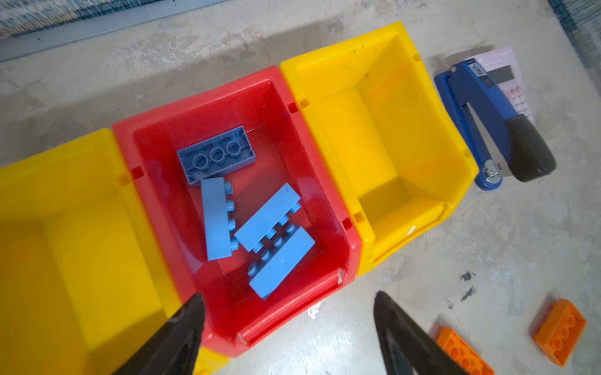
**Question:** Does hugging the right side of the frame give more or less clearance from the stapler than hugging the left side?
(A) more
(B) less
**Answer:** B

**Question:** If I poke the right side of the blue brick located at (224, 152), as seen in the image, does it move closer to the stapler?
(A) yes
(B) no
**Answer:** B

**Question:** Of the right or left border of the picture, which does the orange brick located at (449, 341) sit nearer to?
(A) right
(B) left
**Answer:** A

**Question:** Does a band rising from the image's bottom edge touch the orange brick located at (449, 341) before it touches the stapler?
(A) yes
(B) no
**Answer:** A

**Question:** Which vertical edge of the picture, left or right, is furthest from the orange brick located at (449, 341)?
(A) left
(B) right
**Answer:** A

